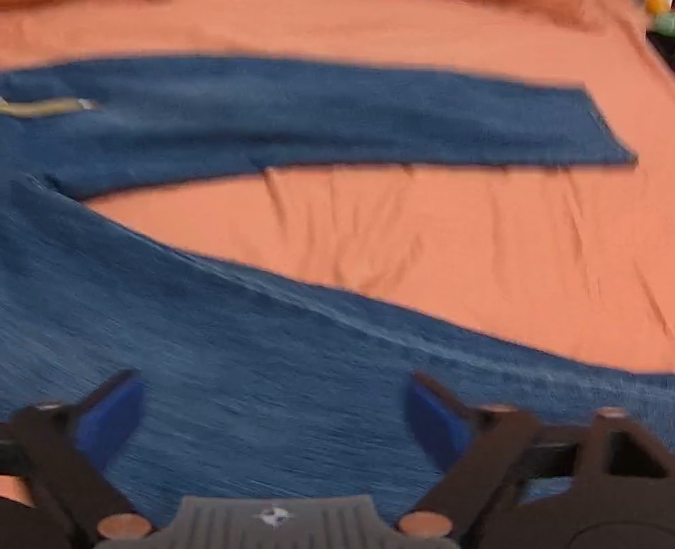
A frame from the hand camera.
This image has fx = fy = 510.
the spot at pixel (x=211, y=489) z distance from camera: 263 mm.
the spot at pixel (x=308, y=283) camera depth: 357 mm.
the spot at pixel (x=605, y=68) z-depth: 640 mm.
camera depth of the spot at pixel (x=425, y=80): 547 mm.
est. distance the spot at pixel (x=372, y=248) to the spot at pixel (x=211, y=489): 212 mm.
